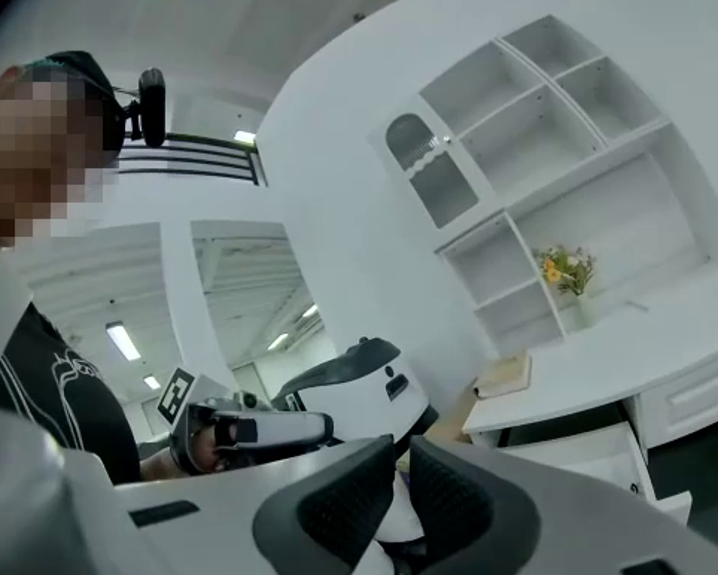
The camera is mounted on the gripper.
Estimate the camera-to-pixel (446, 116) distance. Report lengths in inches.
37.0
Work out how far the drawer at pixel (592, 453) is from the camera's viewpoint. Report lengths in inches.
9.5
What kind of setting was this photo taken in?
A white indoor room
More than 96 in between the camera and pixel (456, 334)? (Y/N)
N
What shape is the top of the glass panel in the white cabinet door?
Rounded, like an arch
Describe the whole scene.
A wide-angle view from between two dark gripper jaws shows a white room with a built-in desk and shelves, where a flower arrangement stands. On the left, a person in a dark top with a device on their head holds a handheld gripper device with a black-and-white marker. Ceiling lights and a dark railing are visible behind them.
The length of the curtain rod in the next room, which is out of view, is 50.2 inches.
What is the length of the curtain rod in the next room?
The curtain rod in the next room is 50.2 inches long.
